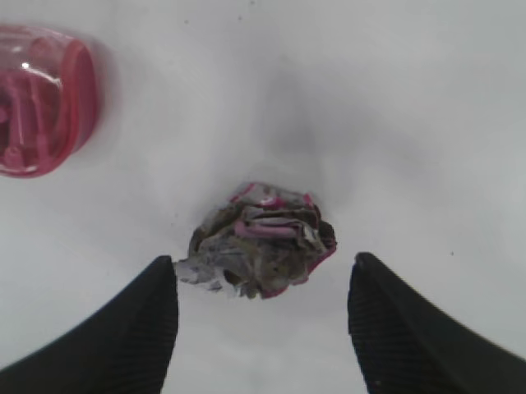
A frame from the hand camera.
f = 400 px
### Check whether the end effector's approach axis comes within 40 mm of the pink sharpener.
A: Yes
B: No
B

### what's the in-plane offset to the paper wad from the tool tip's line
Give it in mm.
Left: 1 mm, up: 6 mm

